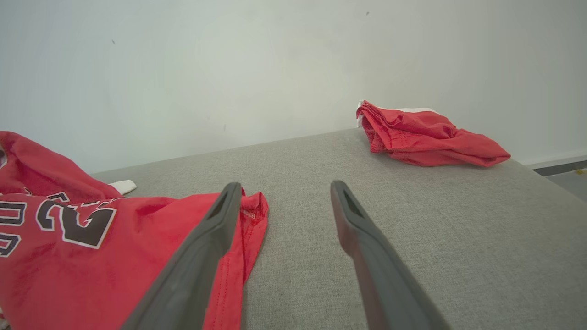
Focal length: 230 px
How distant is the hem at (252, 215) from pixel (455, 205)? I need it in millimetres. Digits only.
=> 212
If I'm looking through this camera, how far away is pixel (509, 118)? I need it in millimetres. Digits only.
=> 602
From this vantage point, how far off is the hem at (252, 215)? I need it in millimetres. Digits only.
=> 230
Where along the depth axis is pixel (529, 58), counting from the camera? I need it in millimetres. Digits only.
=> 529
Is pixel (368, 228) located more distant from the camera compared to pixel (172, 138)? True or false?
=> False.
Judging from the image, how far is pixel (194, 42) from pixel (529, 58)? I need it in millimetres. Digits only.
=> 822
